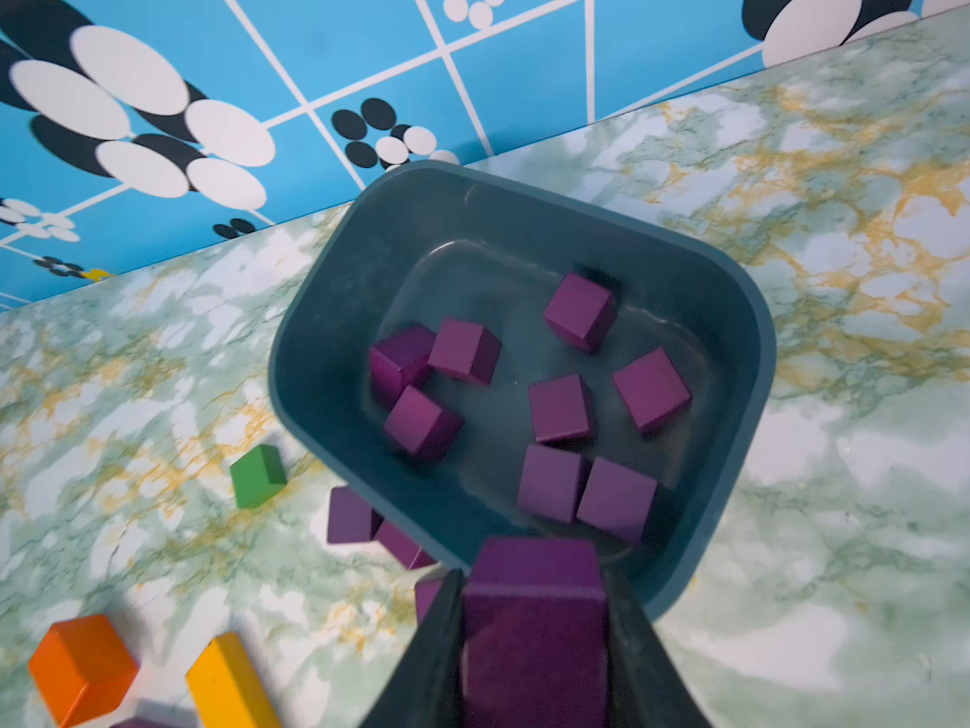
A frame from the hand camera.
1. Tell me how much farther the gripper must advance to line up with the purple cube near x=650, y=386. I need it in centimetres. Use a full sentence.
In the pointing direction, the distance still to close between the jaws and the purple cube near x=650, y=386 is 11.4 centimetres.
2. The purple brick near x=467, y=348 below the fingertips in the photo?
No.
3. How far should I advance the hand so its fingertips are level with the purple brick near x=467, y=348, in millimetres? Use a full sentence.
Ignoring sideways offset, the purple brick near x=467, y=348 is ahead of the fingertips along the tool axis by 154 millimetres.
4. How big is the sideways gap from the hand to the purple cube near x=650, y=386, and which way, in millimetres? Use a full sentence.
Lining my fingers up with the purple cube near x=650, y=386 takes a sideways move of 63 millimetres right.
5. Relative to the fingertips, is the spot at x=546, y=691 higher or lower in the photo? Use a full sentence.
In the photo, the spot at x=546, y=691 appears lower than the fingertips.
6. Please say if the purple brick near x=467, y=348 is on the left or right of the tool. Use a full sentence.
In this image, the purple brick near x=467, y=348 sits on the gripper's left.
